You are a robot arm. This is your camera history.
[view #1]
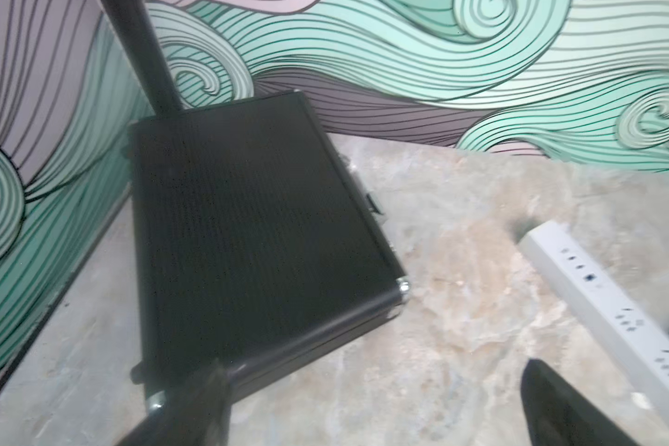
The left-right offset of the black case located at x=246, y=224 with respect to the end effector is 11.9 cm left.
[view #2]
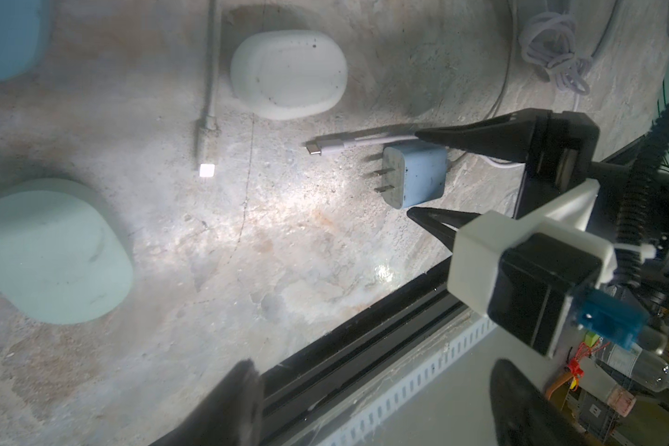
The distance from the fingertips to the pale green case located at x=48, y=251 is 15.2 cm.
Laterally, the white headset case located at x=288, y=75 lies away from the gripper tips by 4.2 cm left.
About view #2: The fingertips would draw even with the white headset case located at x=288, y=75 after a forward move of 10.4 cm.
